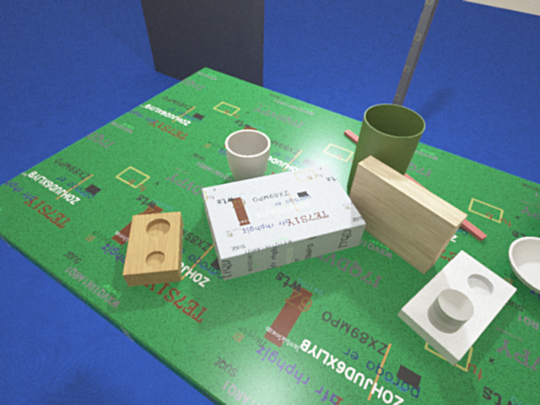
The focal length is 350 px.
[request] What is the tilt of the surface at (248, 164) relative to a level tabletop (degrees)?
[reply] Approximately 87 deg
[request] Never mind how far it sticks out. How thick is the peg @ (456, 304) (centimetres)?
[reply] Approximately 3.5 cm
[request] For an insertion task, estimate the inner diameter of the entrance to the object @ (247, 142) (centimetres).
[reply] Approximately 5.9 cm
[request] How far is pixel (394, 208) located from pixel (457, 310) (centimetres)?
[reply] Approximately 12.7 cm
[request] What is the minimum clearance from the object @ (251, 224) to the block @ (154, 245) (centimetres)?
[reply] Approximately 3.3 cm
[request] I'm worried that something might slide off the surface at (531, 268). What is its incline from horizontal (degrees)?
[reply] Approximately 0 deg
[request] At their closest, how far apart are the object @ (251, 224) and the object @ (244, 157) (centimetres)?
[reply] Approximately 2.3 cm
